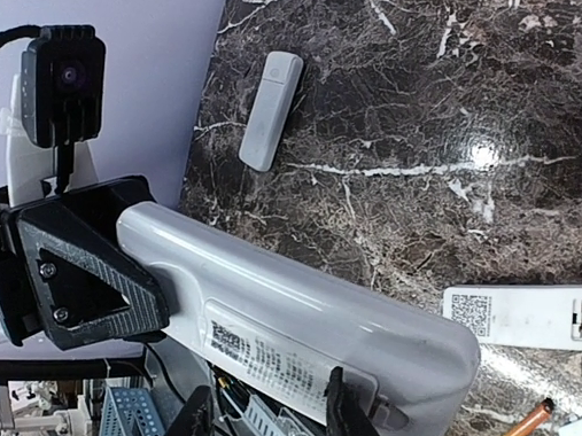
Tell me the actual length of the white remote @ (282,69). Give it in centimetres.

13.2 centimetres

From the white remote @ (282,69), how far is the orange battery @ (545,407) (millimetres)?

387 millimetres

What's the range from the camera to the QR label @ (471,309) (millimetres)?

216 millimetres

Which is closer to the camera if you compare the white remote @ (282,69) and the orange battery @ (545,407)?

The orange battery

